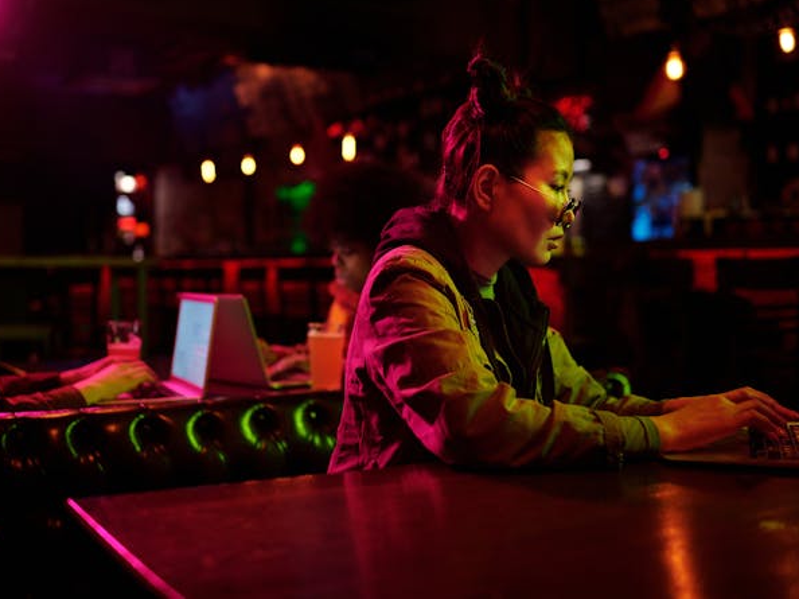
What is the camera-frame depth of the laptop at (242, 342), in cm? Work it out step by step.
Opposite edges: (207, 359), (308, 359)
Physical size parallel to the image plane ≈ 28.5 cm
Apparent size = 308 - 207 = 101 px
Focal length ≈ 970 px
Distance = focal length · physical size / apparent size = 970 · 28.5 / 101 = 273.7 cm
